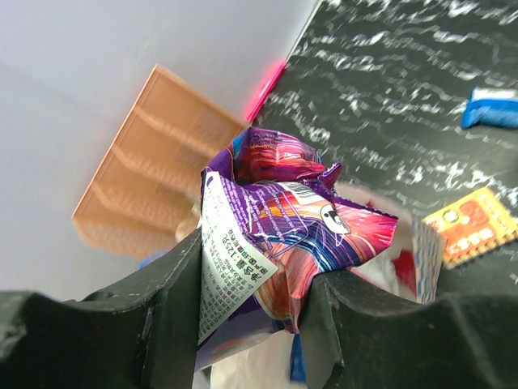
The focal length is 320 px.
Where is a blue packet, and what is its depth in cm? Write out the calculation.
Position in the image: (491, 105)
Edges: (489, 88), (489, 125)
Size in pixels = 125 - 88 = 37 px
Real size ≈ 5.6 cm
Depth = focal length × real size / size in pixels = 320 × 5.6 / 37 = 48.4 cm
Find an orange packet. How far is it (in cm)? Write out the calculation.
Position in the image: (475, 224)
Edges: (460, 199), (484, 252)
Size in pixels = √((484 - 460)² + (252 - 199)²) = 58 px
Real size ≈ 8.2 cm
Depth = focal length × real size / size in pixels = 320 × 8.2 / 58 = 45.2 cm
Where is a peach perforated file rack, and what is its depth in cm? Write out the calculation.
Position in the image: (141, 198)
Edges: (116, 251), (202, 95)
Size in pixels = √((202 - 116)² + (251 - 95)²) = 178 px
Real size ≈ 33.8 cm
Depth = focal length × real size / size in pixels = 320 × 33.8 / 178 = 60.8 cm
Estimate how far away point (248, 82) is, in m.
0.719
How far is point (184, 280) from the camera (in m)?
0.100
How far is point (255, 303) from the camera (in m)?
0.108
